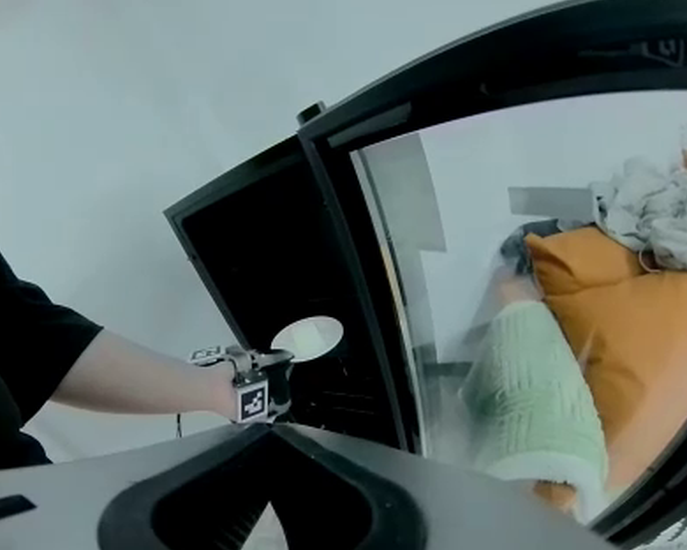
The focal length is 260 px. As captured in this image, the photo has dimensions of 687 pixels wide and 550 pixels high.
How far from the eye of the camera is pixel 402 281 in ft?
1.015

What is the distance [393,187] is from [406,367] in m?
0.241

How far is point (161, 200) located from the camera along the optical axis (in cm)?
72.4

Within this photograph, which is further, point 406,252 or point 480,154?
point 406,252

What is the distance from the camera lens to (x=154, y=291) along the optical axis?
26.47 inches

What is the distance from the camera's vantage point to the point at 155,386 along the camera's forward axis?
9.72 inches

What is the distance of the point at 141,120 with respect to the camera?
2.224 feet

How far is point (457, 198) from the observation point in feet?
0.685

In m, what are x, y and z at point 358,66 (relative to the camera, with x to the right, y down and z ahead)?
(0.069, -0.557, 0.641)

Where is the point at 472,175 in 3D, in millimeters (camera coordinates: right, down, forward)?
(93, -70, 186)

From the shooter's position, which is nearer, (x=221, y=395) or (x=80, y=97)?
(x=221, y=395)

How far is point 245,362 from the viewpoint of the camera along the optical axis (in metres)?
0.370

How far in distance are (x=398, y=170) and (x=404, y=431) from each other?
41.2 centimetres

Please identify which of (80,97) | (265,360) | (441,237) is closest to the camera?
(441,237)

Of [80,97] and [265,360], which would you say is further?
[80,97]

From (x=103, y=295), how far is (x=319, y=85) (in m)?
0.856

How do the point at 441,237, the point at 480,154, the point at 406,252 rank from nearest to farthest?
the point at 480,154, the point at 441,237, the point at 406,252

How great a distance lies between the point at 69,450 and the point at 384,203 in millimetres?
916

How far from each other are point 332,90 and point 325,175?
1.974 feet

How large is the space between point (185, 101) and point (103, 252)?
0.634 m

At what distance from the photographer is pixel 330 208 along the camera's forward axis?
27.5cm

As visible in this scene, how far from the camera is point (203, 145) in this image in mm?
838

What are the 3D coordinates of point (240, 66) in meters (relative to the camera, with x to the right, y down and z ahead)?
(-0.283, -0.677, 0.695)
